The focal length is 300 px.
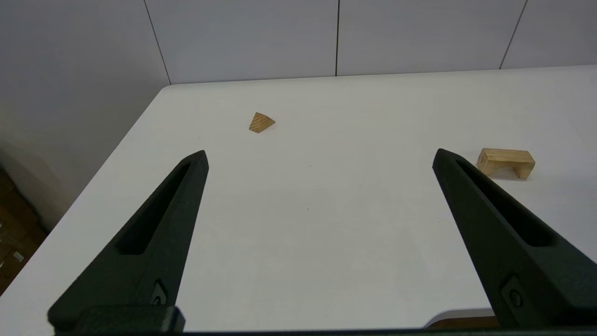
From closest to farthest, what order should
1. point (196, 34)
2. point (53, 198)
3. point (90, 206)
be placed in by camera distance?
point (90, 206)
point (196, 34)
point (53, 198)

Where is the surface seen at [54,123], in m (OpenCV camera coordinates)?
(-0.659, -0.128, 0.790)

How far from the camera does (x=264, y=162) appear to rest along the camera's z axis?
46.7 cm

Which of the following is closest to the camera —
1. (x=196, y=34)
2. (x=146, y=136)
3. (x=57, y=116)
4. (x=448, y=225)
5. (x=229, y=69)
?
(x=448, y=225)

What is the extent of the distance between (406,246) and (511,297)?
0.273 m

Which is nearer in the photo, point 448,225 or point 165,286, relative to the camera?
point 165,286

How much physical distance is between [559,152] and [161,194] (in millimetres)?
585

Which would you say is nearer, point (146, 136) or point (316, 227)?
point (316, 227)

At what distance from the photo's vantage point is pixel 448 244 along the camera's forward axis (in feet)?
1.116

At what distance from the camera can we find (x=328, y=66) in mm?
699

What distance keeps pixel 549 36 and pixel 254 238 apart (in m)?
0.790

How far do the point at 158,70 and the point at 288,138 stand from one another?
403 millimetres

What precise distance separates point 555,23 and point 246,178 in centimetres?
75.1

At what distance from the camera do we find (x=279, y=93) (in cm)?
65.2

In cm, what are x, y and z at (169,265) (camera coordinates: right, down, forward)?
(-3.4, 2.4, 7.6)

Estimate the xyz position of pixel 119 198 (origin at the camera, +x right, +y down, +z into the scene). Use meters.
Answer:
(-0.254, 0.036, 0.413)

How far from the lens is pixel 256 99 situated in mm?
632

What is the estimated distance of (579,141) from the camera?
1.600ft

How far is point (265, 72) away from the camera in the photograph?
70.6cm

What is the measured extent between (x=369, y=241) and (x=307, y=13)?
50.3 cm

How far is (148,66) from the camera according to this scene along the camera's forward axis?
69.1cm

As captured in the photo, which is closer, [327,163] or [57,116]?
[327,163]

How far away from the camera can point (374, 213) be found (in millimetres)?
380
